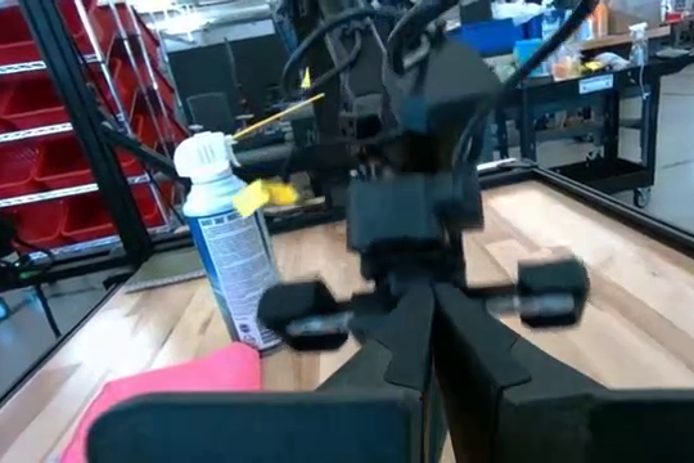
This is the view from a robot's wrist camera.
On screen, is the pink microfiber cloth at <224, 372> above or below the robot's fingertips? Below.
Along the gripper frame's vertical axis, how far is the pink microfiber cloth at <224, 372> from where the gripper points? 19.6 centimeters down.
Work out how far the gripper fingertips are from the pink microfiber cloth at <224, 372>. 33.2 centimeters.
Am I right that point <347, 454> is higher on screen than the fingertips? No.
